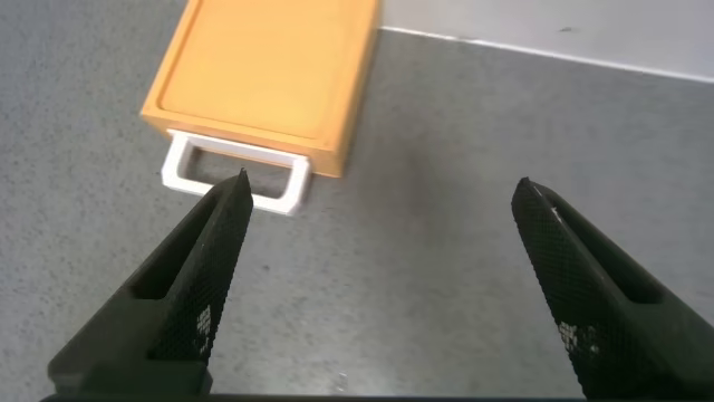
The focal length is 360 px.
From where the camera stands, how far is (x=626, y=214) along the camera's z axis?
37.5 cm

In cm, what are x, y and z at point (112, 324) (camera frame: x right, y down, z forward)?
(-4.6, 2.3, 6.8)

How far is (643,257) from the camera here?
1.190 ft

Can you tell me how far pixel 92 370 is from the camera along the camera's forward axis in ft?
0.198

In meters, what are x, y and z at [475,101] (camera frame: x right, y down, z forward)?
(0.141, -0.120, 0.418)

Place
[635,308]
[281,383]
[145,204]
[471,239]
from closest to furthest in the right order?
[635,308] → [281,383] → [471,239] → [145,204]

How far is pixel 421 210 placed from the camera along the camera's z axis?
0.386 m

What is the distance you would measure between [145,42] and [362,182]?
0.338 metres

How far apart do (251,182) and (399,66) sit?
0.732 ft

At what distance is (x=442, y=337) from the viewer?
0.351 meters

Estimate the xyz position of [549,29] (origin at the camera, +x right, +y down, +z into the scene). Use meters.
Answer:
(0.217, -0.195, 0.399)

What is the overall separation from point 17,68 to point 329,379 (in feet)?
1.788

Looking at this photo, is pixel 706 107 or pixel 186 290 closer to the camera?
pixel 186 290

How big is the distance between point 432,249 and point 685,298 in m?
0.248

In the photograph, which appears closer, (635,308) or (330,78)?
(635,308)

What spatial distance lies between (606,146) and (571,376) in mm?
245

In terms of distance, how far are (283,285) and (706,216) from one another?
44.3cm

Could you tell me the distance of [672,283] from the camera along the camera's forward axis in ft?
1.164

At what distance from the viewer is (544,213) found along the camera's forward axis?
10.3 cm

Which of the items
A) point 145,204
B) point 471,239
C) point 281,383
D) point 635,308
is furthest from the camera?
point 145,204

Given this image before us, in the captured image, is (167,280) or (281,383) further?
(281,383)

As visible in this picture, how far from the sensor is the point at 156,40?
46.1 cm

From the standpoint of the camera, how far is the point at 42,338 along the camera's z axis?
1.212 feet
